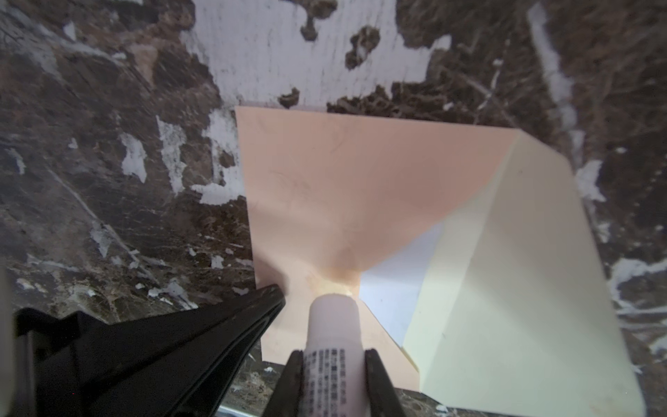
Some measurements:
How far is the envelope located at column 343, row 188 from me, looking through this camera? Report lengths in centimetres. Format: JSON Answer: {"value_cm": 10.8}
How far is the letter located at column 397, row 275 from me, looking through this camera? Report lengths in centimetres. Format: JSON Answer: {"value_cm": 12.2}
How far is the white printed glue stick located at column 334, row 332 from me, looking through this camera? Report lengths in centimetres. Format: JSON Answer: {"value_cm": 8.9}
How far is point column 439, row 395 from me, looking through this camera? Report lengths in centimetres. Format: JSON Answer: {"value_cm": 15.6}
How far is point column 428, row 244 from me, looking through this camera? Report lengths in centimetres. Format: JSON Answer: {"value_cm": 11.2}
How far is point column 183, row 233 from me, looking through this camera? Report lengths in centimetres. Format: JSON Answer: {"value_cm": 13.7}
